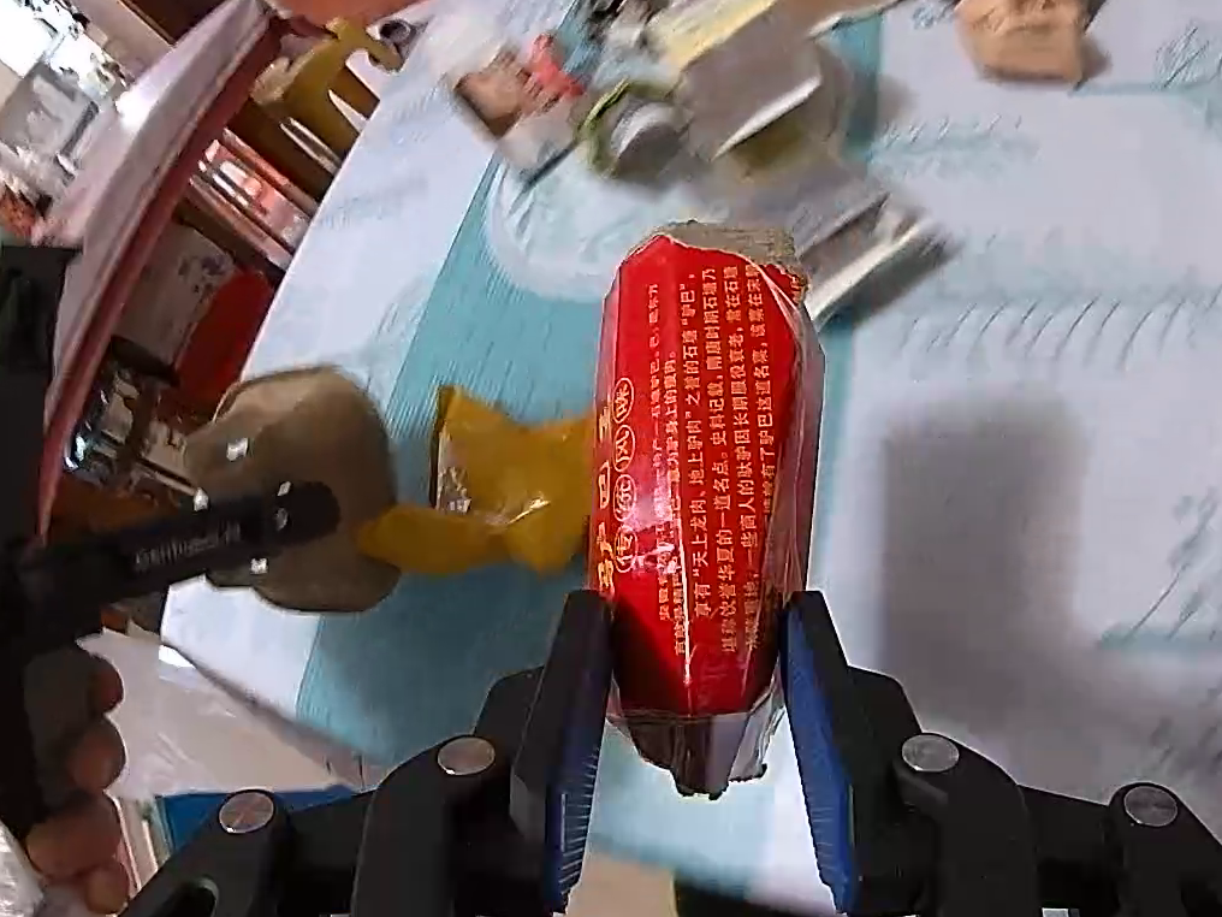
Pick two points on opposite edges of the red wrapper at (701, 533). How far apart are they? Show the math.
Actual span ~ 9.3 cm
Opposite edges: (688, 793), (717, 229)
Span in pixels = sqrt((717 - 688)**2 + (793 - 229)**2) = 565 px
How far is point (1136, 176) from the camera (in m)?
0.21
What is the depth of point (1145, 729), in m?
0.15
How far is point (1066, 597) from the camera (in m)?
0.17
